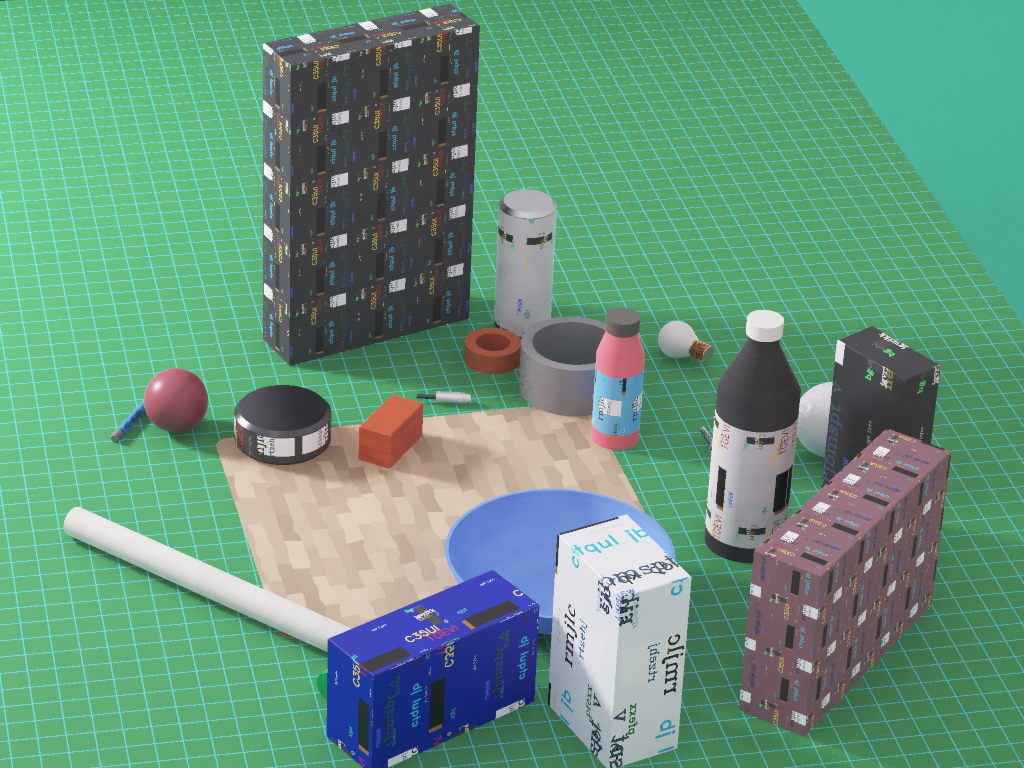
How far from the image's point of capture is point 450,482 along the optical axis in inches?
109.12

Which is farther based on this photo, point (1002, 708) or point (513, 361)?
point (513, 361)

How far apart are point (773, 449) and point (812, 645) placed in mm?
240

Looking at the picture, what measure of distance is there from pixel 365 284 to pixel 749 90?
69.7cm

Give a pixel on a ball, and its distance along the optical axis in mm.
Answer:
[176,400], 2787 mm

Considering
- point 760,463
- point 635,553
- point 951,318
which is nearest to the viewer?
point 635,553

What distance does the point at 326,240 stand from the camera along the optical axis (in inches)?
113.43

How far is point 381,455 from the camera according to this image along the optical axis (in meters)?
2.783

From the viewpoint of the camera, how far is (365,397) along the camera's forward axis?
2887 mm

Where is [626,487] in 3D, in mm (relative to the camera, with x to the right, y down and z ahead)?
(99, 90, 2776)

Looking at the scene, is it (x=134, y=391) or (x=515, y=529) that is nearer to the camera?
(x=515, y=529)

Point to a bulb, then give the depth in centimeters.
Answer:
(683, 342), 294.5 centimeters

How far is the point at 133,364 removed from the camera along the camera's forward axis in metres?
2.920

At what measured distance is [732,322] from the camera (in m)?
3.029

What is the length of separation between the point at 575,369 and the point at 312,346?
254 millimetres

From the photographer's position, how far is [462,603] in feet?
8.055

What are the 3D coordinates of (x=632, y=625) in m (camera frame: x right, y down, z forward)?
(0.089, 0.179, 2.373)

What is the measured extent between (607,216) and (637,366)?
43.9 cm

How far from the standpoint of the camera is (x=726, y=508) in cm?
266.4
